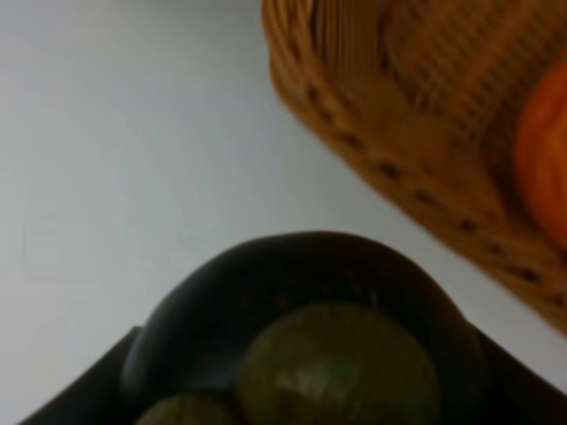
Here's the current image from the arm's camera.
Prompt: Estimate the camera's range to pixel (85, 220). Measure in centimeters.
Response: 23.1 centimeters

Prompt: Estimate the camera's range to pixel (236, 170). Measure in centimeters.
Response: 23.0 centimeters

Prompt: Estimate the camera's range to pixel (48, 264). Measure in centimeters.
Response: 23.3 centimeters

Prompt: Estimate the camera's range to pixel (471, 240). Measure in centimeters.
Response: 17.1 centimeters

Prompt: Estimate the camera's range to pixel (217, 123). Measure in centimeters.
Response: 22.6 centimeters

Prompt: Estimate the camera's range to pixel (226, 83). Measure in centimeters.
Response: 22.3 centimeters

